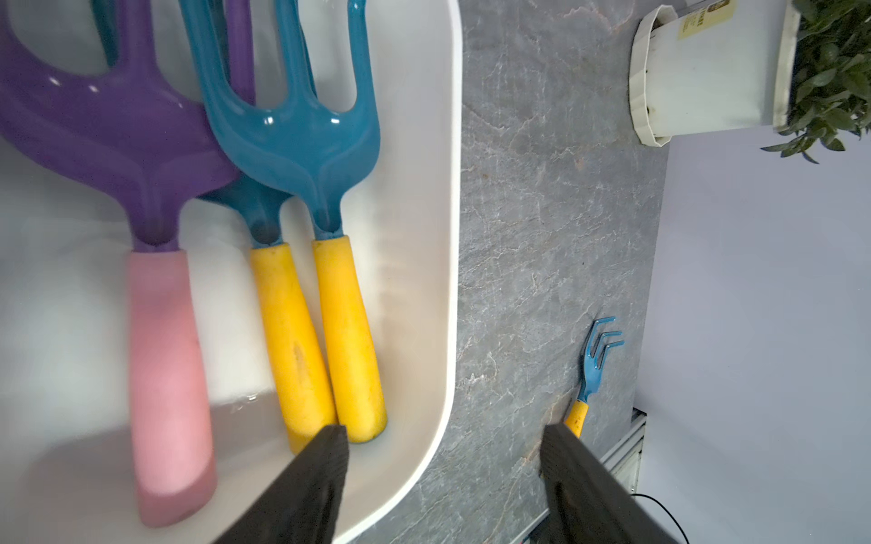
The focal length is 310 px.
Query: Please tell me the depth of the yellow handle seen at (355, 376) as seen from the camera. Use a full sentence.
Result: The yellow handle seen at (355, 376) lies at roughly 6.1 in from the camera.
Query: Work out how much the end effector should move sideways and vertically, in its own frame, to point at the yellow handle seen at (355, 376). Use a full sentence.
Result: Aligning the claw with the yellow handle seen at (355, 376) in the gripper's frame takes 1.7 in left and 1.1 in down.
